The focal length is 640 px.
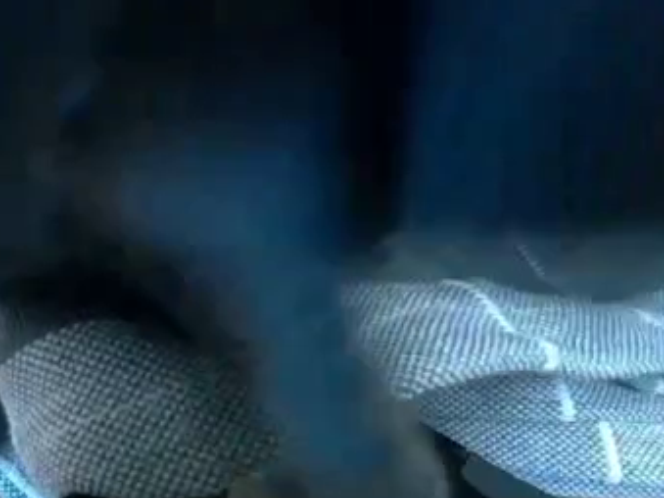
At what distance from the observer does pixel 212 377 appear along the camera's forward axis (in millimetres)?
81

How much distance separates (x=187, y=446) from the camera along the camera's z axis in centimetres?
7.3

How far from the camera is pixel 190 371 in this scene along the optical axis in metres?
0.081

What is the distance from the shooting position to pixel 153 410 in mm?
76

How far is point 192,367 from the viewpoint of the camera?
0.081 m
